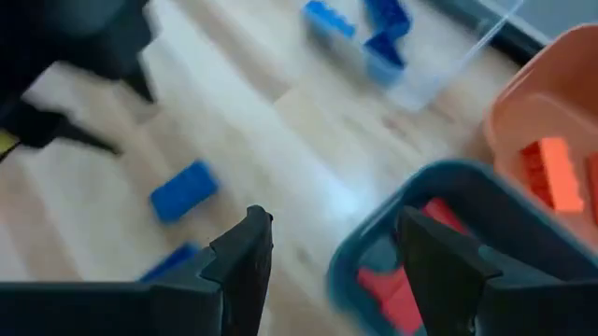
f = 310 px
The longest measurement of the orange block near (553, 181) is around 6.3 centimeters.
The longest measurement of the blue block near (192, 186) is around 6.5 centimeters.
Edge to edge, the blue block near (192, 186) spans 3.5 centimeters.
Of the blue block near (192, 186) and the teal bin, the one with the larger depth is the blue block.
